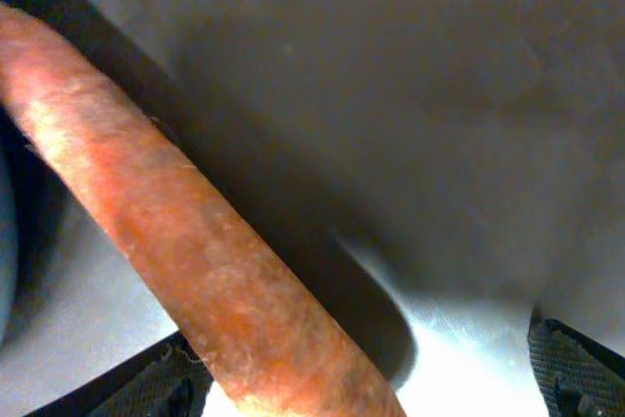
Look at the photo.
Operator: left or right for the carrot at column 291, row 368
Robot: Left
